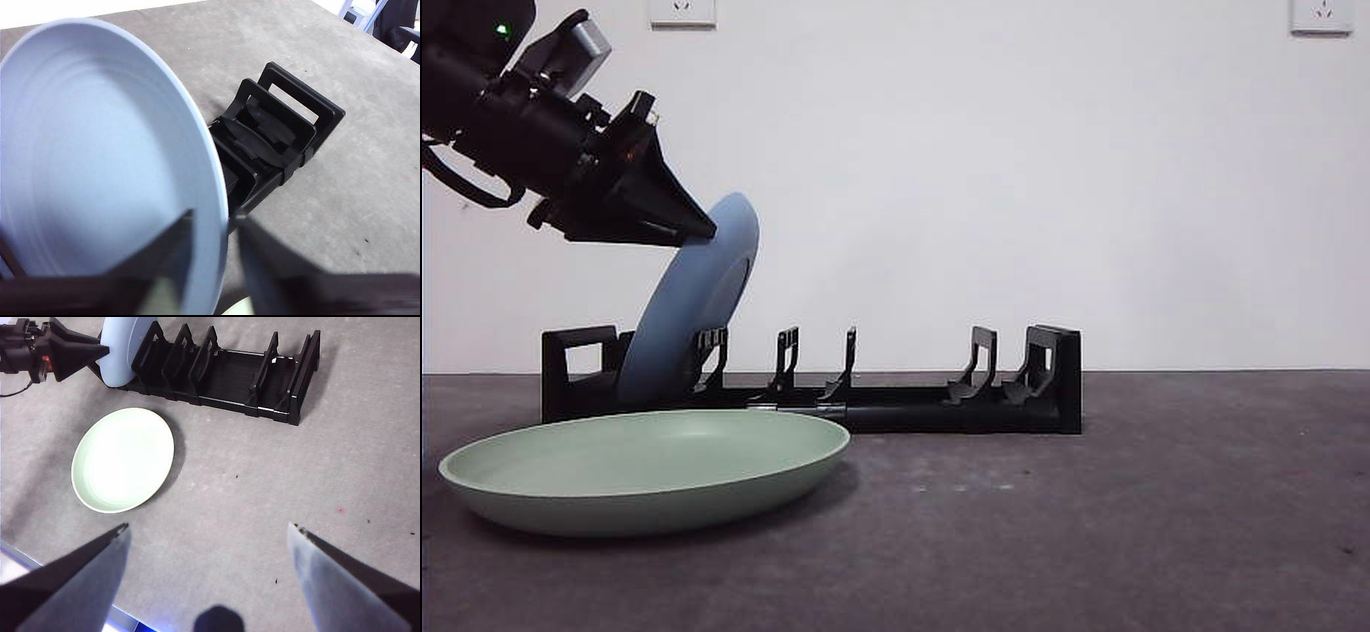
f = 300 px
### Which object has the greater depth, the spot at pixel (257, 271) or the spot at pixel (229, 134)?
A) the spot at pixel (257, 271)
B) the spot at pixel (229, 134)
B

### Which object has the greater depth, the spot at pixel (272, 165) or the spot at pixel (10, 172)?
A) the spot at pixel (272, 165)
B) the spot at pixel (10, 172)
A

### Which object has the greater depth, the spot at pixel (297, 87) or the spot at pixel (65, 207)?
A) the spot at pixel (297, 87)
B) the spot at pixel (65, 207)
A

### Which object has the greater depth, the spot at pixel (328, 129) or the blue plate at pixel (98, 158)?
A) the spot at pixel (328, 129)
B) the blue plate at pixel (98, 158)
A

